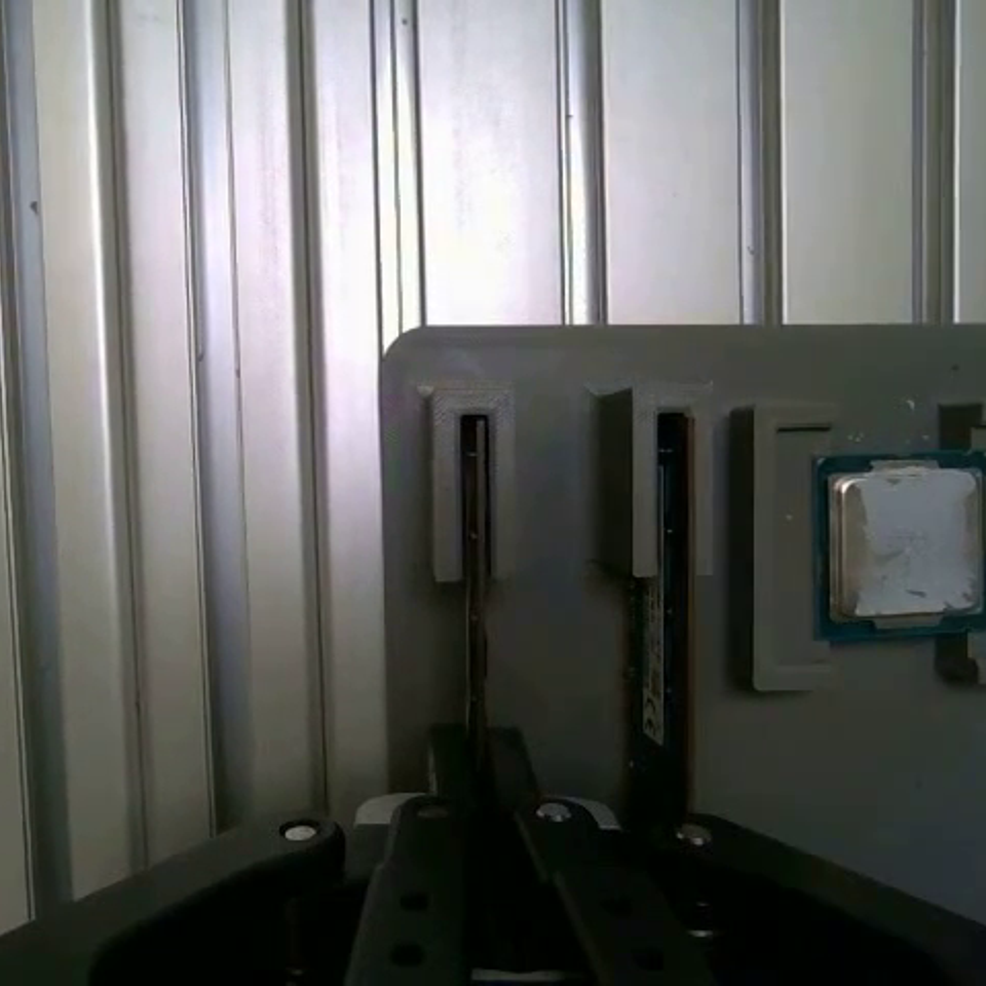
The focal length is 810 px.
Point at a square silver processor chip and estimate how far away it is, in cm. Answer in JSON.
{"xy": [906, 555], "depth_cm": 15.9}
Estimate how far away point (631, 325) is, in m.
0.17
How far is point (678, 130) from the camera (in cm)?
17.2
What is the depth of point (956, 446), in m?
0.16
